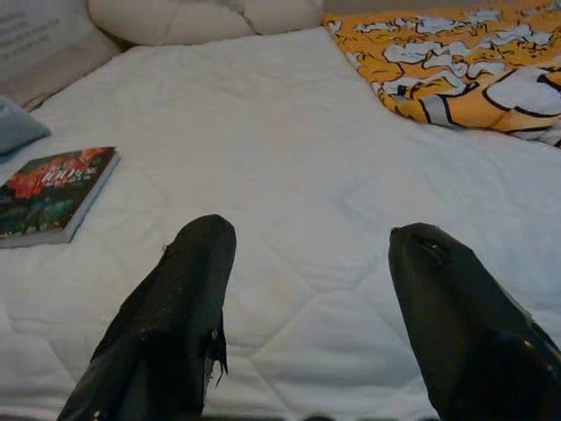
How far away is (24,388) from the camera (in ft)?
1.05

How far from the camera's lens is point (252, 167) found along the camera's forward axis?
0.50 m

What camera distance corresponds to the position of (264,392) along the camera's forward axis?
30.5 cm

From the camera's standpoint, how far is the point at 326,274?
34.1cm

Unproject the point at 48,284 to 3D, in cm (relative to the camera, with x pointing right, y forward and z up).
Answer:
(-23.5, 35.5, -7.3)

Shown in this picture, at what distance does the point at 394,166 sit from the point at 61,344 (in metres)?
0.42

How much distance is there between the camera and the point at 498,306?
6.3cm

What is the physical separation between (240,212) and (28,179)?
316 mm

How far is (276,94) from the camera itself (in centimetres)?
71.5

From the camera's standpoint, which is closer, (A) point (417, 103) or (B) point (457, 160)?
(B) point (457, 160)

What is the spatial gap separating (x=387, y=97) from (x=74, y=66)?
2.741 feet

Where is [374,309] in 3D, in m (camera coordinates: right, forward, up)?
(0.080, 0.318, -0.087)

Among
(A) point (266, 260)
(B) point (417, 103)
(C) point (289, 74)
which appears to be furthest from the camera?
(C) point (289, 74)

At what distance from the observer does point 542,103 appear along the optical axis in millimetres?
476

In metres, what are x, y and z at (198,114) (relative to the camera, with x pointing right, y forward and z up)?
(-0.161, 0.667, 0.180)

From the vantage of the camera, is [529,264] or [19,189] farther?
[19,189]

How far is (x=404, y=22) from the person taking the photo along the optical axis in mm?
1074

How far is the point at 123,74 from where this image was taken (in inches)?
36.63

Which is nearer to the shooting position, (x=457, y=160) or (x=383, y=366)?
(x=383, y=366)

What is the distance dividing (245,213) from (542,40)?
828 millimetres

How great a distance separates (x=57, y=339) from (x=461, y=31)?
109.7 centimetres

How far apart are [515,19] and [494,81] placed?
2.053 ft

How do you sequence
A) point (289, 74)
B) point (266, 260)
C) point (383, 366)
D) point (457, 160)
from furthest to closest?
point (289, 74) → point (457, 160) → point (266, 260) → point (383, 366)
